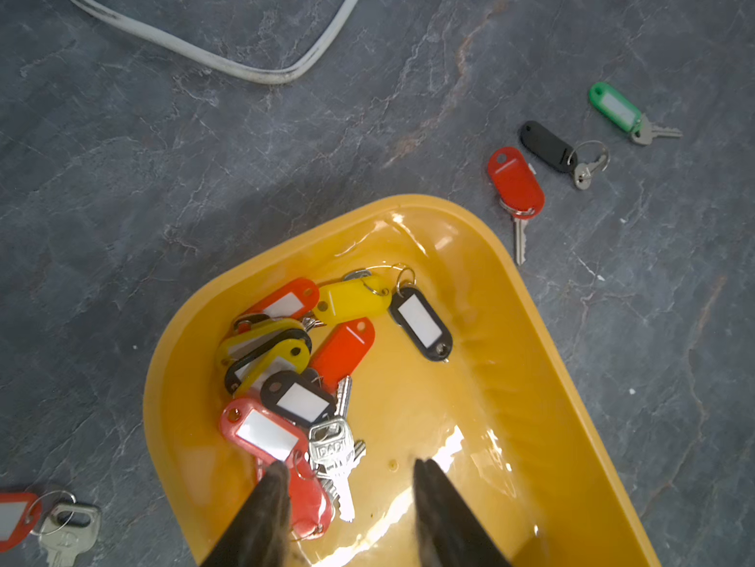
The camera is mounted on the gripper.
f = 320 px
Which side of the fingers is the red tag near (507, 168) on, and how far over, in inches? right: 4.2 in
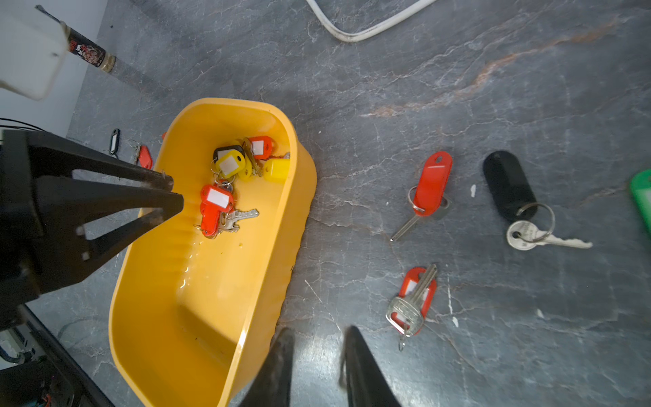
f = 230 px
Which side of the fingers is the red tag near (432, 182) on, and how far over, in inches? right: 3.3 in
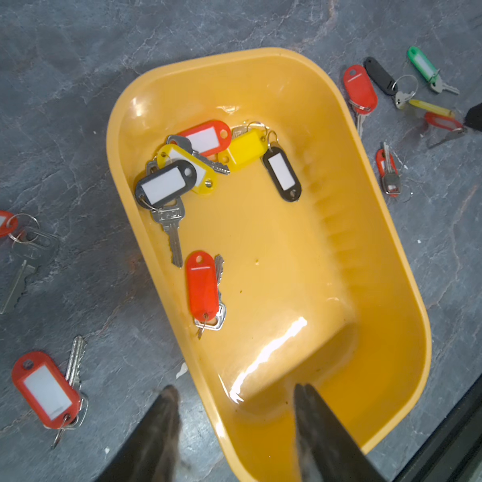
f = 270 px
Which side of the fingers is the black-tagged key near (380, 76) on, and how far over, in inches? right: 6.3 in
